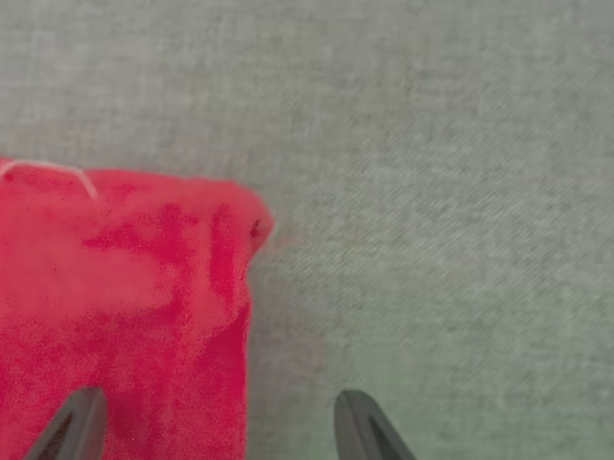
Farther one, point (489, 287) or point (177, 452)?
point (489, 287)
From this vantage point, how far off is point (38, 352)?
~0.104 m
How much more distant than point (130, 238) is point (456, 100)?
~0.034 m
Estimate the camera's range to point (319, 46).
~0.146 m
What's the camera depth reading for point (582, 348)?
~0.129 m
